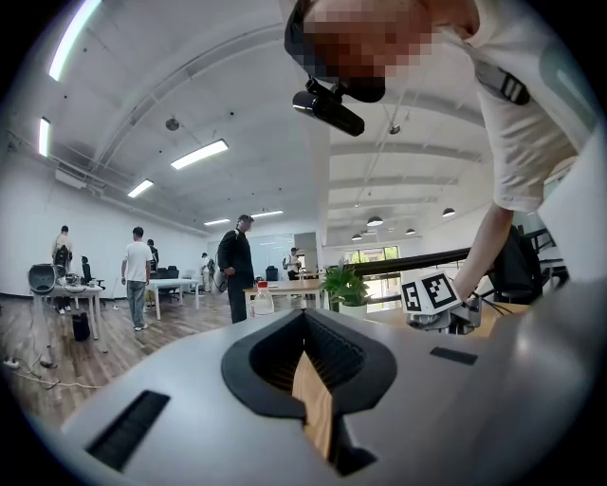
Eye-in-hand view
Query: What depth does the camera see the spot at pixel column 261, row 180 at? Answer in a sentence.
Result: The camera is separated from the spot at pixel column 261, row 180 by 421 centimetres.
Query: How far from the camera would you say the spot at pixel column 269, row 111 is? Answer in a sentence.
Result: From where the picture was taken, the spot at pixel column 269, row 111 is about 202 centimetres away.
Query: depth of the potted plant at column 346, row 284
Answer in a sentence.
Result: Relative to the camera, the potted plant at column 346, row 284 sits at a depth of 54 centimetres.
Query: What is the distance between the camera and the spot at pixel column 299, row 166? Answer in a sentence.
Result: The spot at pixel column 299, row 166 sits 371 centimetres from the camera.
